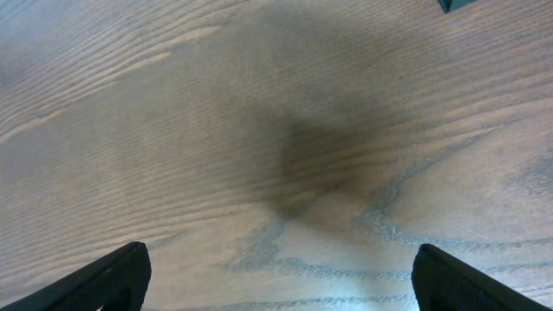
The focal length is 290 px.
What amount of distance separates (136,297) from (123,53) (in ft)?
1.009

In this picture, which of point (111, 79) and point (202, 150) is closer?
point (202, 150)

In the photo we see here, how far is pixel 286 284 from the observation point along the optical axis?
0.219 m

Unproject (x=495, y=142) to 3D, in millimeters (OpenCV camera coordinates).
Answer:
(148, -9, 191)

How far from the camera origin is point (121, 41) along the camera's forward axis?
0.323 meters

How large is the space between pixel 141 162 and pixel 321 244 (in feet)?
0.627

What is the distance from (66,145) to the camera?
1.061 feet

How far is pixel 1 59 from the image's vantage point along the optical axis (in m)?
0.396

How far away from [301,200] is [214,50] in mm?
167

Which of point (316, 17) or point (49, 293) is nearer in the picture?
point (49, 293)

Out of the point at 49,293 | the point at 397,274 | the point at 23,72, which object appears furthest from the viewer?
the point at 23,72

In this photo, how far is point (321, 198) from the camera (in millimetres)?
221

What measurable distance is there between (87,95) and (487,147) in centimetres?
38.9

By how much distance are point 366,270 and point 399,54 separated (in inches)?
6.48

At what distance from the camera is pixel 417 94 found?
0.694 ft

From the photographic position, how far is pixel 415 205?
0.200m

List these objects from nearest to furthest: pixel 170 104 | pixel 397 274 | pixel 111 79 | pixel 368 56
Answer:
pixel 397 274
pixel 368 56
pixel 170 104
pixel 111 79

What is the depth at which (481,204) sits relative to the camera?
187mm

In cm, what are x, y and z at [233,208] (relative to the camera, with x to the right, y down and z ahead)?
(-3.6, 4.5, 24.3)

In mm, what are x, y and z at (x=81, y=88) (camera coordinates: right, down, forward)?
(-226, -77, 332)

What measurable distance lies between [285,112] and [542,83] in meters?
0.178

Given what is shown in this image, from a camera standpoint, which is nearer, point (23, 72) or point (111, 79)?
point (111, 79)

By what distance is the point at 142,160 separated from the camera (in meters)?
0.284
